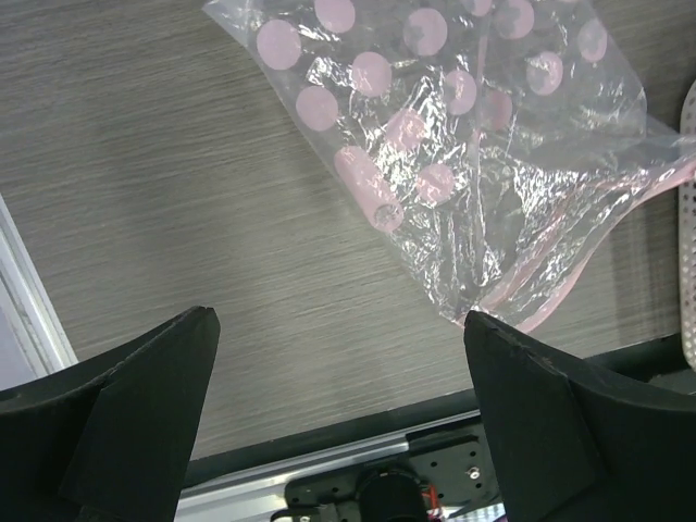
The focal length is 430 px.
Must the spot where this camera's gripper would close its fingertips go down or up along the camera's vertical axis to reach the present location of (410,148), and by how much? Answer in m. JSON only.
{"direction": "up", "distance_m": 0.095}

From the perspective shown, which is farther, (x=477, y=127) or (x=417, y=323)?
(x=417, y=323)

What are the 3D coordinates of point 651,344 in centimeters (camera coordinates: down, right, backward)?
(8.0, 30.2, -42.0)

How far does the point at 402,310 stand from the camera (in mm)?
385

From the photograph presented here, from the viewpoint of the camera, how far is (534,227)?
312 millimetres

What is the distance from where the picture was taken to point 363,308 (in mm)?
381

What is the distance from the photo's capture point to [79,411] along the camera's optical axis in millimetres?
73

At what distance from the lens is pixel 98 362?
96 mm

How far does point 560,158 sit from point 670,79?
0.150 meters

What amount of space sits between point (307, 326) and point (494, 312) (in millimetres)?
160

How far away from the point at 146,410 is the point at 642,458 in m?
0.096

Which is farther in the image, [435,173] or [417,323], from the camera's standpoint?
[417,323]

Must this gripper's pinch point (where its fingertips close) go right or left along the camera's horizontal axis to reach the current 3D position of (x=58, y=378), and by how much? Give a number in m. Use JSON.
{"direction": "left", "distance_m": 0.057}

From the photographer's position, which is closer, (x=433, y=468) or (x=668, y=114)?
(x=668, y=114)

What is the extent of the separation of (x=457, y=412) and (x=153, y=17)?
429 millimetres

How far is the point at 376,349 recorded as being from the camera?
393mm

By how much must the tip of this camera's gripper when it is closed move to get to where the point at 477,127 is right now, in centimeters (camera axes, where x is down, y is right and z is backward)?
(-11.2, 9.2, -14.3)

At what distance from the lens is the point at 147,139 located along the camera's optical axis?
328mm

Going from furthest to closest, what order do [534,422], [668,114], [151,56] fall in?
[668,114] > [151,56] > [534,422]

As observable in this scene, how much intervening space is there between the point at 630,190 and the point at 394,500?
31.9cm

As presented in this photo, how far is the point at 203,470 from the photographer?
0.415 m

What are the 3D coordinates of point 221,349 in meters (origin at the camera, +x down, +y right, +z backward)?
(0.077, -0.114, -0.379)

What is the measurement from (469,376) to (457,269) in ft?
0.466

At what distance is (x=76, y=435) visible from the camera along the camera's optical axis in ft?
0.236

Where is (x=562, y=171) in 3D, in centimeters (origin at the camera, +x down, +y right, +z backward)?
(-6.5, 15.2, -30.1)

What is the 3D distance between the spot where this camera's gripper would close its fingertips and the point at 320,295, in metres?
0.226

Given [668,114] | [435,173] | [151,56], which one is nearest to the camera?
[435,173]
